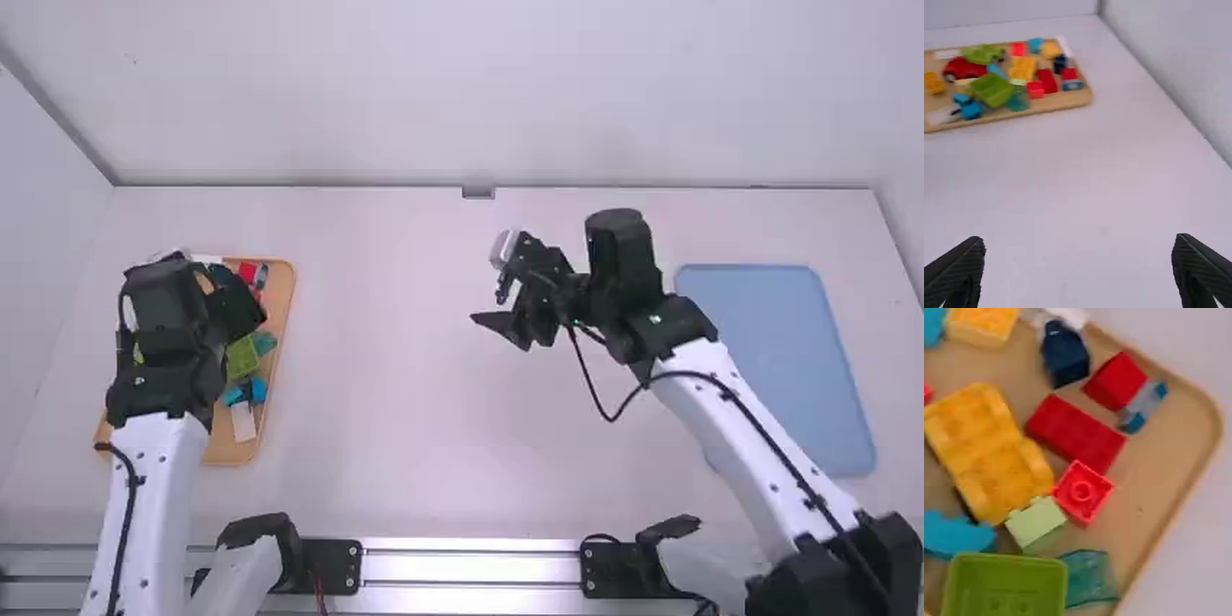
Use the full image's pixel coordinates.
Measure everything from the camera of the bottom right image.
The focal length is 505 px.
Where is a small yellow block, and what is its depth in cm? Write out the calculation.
Pixel: (980, 320)
Endpoints: (947, 311), (1012, 328)
Apparent size = sqrt((1012 - 947)^2 + (328 - 311)^2) = 67 px
True size: about 5.0 cm
Distance from the camera = focal length * true size / apparent size = 505 * 5.0 / 67 = 37.7 cm
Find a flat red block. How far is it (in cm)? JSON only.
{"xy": [1076, 431], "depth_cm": 34.8}
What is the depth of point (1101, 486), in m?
0.34
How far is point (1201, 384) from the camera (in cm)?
40.6
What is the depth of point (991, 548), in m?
0.30
